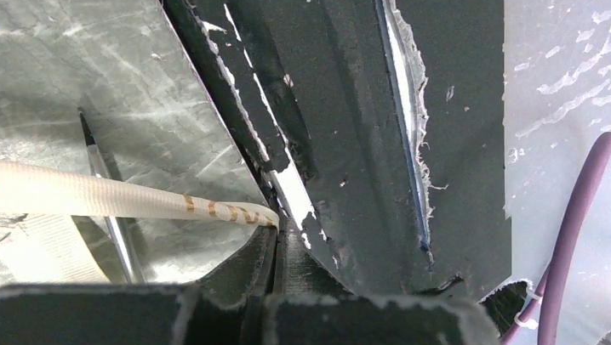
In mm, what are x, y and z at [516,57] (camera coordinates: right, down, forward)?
(97, -53, 171)

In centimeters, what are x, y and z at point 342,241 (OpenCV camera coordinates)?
(1.8, 3.4, 17.8)

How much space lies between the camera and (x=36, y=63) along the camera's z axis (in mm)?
96

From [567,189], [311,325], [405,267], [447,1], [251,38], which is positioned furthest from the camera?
[567,189]

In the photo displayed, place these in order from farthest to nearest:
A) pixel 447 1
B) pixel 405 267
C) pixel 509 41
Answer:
pixel 405 267 → pixel 509 41 → pixel 447 1

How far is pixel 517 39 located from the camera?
6.54 inches

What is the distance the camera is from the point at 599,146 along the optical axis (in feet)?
0.774

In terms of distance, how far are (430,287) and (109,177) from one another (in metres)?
0.192

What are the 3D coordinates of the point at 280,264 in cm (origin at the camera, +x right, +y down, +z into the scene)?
(-0.6, 2.3, 9.3)

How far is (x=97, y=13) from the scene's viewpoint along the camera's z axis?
9.8cm

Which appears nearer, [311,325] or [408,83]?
[311,325]

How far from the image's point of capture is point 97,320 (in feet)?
0.103

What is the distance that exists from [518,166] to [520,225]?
54mm

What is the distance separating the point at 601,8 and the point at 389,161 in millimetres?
131

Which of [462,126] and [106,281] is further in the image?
[462,126]

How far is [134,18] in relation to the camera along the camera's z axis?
10.2 centimetres

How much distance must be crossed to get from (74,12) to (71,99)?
24 mm

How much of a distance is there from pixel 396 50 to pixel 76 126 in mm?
112

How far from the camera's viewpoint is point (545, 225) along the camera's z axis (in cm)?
26.1

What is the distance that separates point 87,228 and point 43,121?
0.038 metres

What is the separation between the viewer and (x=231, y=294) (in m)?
0.072

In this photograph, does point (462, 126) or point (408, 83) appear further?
point (462, 126)

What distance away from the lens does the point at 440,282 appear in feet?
0.752
